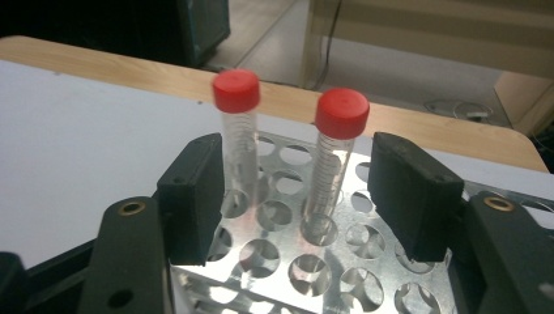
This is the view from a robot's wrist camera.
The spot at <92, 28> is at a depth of 122.2 cm.
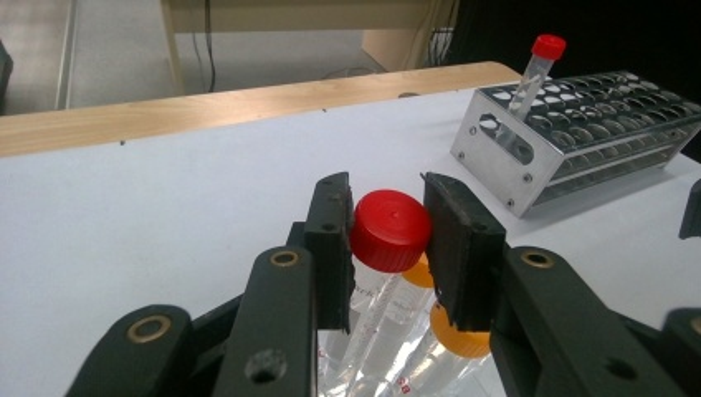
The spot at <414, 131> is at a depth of 39.7 cm.
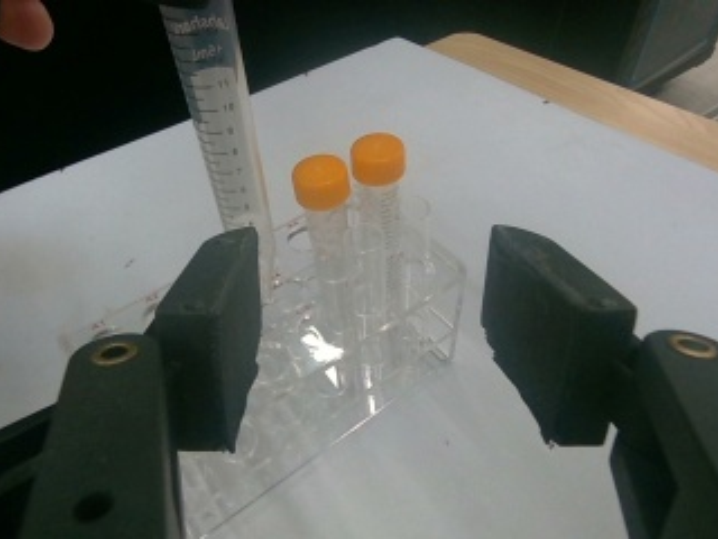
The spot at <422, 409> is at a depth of 24.1 cm.
